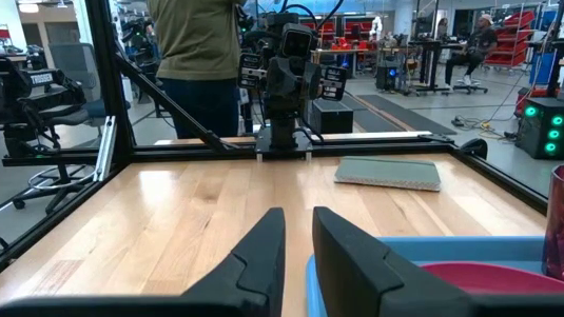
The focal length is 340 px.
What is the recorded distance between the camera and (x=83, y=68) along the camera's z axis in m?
3.08

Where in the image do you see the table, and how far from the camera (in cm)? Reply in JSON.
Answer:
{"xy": [241, 198], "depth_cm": 56.4}

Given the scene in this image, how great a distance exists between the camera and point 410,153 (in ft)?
2.52

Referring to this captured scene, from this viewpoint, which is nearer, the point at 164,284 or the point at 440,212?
the point at 164,284

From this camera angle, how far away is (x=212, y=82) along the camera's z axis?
46.17 inches

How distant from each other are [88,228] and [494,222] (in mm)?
570

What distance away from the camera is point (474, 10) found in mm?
5256

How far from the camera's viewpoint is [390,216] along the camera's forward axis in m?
0.49

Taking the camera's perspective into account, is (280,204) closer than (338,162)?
Yes

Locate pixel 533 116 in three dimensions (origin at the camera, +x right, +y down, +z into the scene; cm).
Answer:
(243.9, -40.7, 334.6)

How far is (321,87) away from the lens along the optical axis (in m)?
0.60

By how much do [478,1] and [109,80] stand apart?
602.7 centimetres

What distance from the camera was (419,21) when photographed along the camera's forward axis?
17.531 feet

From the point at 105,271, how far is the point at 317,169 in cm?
42.2

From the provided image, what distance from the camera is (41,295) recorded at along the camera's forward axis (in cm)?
34.4

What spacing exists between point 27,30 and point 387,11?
5154mm

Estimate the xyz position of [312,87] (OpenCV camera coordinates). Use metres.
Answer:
(0.050, -0.118, 0.572)

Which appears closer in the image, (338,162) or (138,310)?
(138,310)
